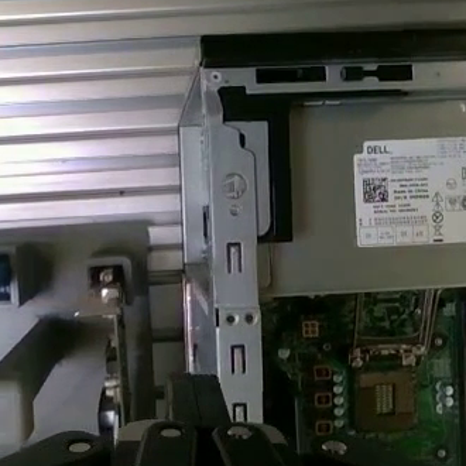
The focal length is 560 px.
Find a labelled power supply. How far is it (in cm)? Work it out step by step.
Position in the image: (321, 213)
Endpoints: (418, 101), (428, 287)
Size in pixels = √((428 − 418)² + (287 − 101)²) = 186 px
True size ≈ 7.5 cm
Distance = focal length × true size ÷ size in pixels = 560 × 7.5 ÷ 186 = 22.6 cm
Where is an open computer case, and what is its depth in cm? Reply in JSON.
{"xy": [226, 228], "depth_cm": 20.8}
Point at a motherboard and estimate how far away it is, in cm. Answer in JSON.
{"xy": [321, 383], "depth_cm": 36.5}
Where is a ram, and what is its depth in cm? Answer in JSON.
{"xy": [116, 362], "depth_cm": 30.2}
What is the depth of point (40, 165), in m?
0.379
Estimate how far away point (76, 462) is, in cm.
10.1
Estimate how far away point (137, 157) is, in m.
0.379
